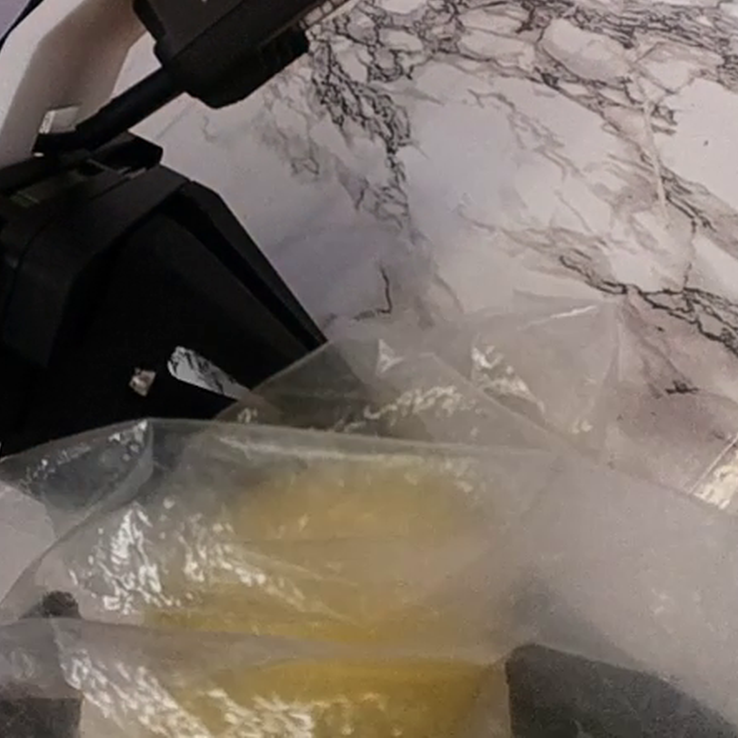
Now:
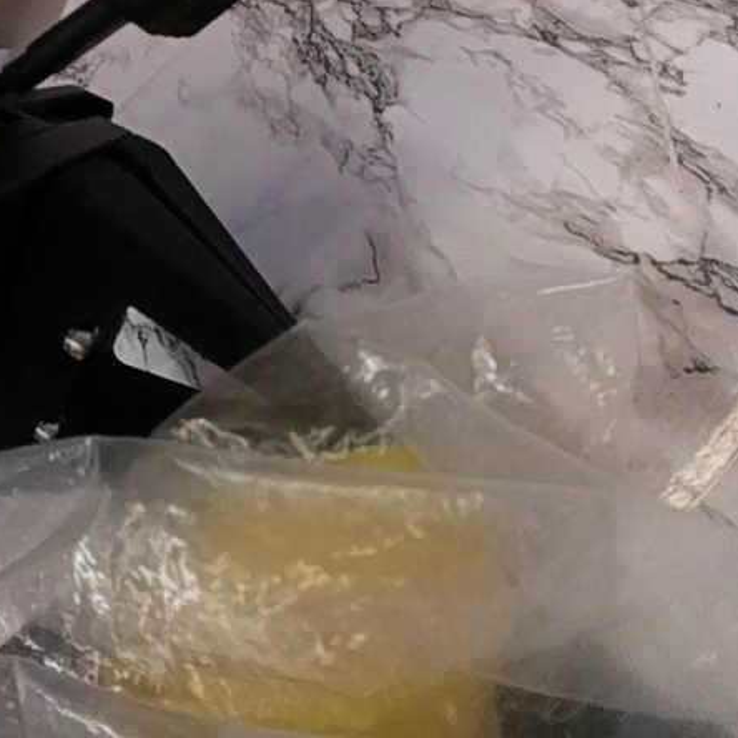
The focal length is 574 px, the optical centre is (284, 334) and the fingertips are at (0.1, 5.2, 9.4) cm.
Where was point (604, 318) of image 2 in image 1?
[593, 344]
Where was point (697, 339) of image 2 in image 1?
[678, 363]
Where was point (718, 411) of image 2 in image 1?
[697, 428]
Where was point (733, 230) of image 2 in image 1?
[715, 261]
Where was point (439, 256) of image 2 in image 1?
[446, 288]
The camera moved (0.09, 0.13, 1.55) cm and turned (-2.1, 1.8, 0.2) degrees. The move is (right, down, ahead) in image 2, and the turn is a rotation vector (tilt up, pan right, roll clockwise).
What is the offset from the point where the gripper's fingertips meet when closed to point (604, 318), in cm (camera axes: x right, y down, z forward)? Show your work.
Same point in image 1: (593, 344)
Lens distortion: noticeable, but triangulation still works here
Corrected for the turn = (593, 344) rotated by (2.1, -1.8, -0.2) degrees = (570, 322)
Disparity in x = 570 - 604 = -34 px
Pixels from centre = 570 - 284 = 286 px
Depth = (focal length * move right - pixels from centre * move ahead) / disparity = (574 * 0.09 - 286 * 1.55) / (-34) = (51.66 - 443.3) / (-34) = -391.64 / (-34) = 11.5 cm
Right of the camera ~ 7.2 cm
Down from the camera ~ -0.4 cm
From the fingertips = (right, down, depth) - fingertips = (7.2, -0.4, 11.5) - (0.1, 5.2, 9.4) = (7.1, -5.6, 2.1) cm
Between the fingers? no
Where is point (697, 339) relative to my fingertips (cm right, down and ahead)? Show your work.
Same point in image 1: (678, 363)
Lens distortion: too large to triangulate
Estimated depth ~ 10.3 cm
Right of the camera ~ 9.0 cm
Down from the camera ~ 0.1 cm
From the fingertips = (right, down, depth) - fingertips = (9.0, 0.1, 10.3) - (0.1, 5.2, 9.4) = (8.9, -5.1, 0.9) cm
Between the fingers? no
